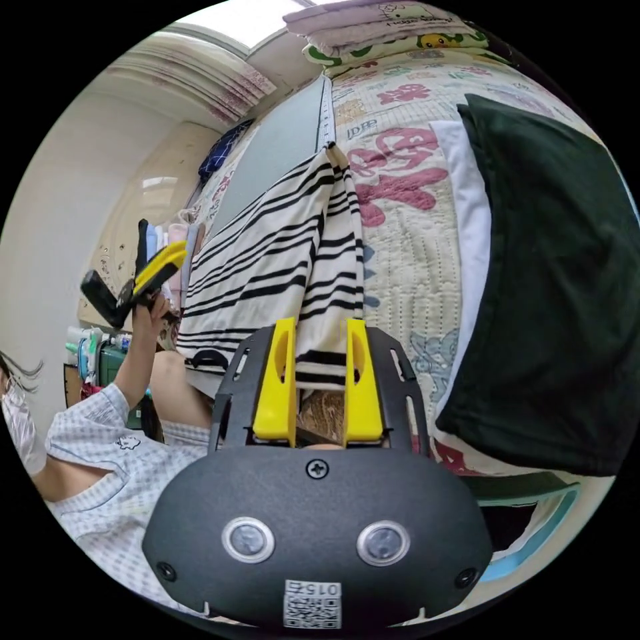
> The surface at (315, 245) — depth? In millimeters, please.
The distance between the lens and the surface at (315, 245) is 243 mm.
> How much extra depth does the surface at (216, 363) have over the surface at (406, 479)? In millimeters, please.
How much farther the surface at (216, 363) is than the surface at (406, 479) from the camera: 319 mm.
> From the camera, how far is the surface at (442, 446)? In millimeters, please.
The distance from the camera to the surface at (442, 446) is 147 mm.
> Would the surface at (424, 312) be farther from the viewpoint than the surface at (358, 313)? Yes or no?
no
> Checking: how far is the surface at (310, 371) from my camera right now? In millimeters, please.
The surface at (310, 371) appears at a camera distance of 216 mm.
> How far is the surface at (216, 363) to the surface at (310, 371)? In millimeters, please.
A string stretched from the surface at (216, 363) to the surface at (310, 371) would measure 250 mm.
